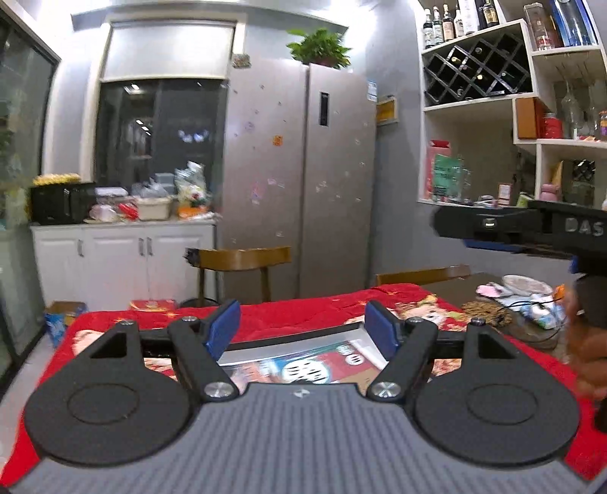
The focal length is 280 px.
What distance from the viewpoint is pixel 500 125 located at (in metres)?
1.09

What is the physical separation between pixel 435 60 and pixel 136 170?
2196 millimetres

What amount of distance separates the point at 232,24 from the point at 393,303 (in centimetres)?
244.3

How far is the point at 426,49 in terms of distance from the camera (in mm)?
1246

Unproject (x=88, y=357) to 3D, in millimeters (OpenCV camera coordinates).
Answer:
(-64, 35, 61)

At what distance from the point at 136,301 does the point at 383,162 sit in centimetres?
186.1

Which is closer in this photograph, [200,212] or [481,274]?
[481,274]

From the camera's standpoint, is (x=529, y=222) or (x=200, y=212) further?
(x=200, y=212)

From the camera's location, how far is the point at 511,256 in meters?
0.96

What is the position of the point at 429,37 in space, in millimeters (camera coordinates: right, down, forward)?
(726, -1170, 1217)

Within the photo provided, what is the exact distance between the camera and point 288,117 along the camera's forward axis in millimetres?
1443

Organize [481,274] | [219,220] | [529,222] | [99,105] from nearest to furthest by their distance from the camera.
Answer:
[529,222]
[481,274]
[219,220]
[99,105]

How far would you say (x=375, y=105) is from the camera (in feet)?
5.36

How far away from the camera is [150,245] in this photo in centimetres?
161.3

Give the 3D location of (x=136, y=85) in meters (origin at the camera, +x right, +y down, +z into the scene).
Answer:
(-1.343, -1.231, 1.741)

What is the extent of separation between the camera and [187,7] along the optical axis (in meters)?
1.62

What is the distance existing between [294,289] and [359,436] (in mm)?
1637

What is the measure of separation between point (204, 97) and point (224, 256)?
4.937ft

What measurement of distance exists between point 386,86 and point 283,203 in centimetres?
106.4

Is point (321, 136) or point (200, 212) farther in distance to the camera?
point (200, 212)

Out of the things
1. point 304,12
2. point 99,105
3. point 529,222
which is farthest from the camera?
point 304,12

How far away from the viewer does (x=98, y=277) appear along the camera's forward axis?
1496 millimetres

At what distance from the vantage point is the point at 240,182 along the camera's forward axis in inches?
55.96
